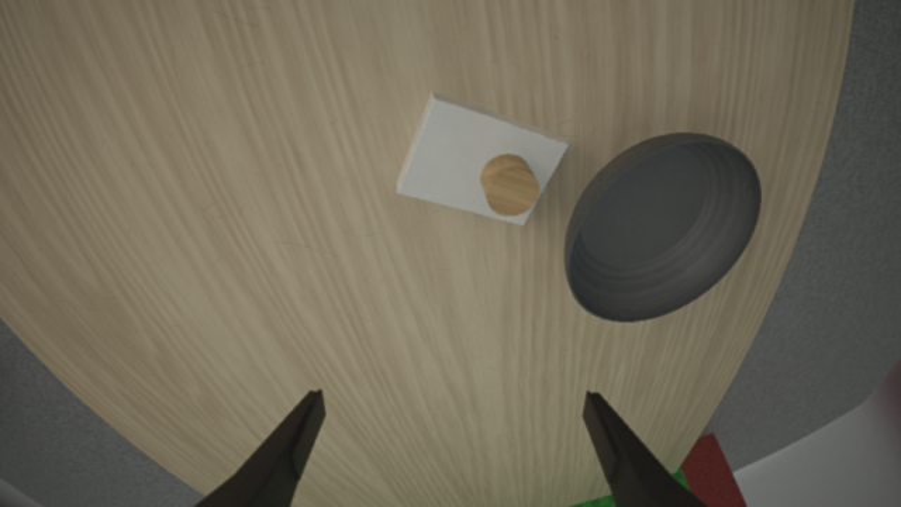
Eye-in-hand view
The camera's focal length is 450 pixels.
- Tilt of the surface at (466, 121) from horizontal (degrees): 0°
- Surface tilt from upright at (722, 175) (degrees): 40°
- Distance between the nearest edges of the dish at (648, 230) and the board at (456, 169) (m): 0.019 m
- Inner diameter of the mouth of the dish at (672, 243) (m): 0.127 m
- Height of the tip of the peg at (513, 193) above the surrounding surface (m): 0.016 m
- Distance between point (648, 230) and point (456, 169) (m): 0.136 m
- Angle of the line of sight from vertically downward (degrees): 40°
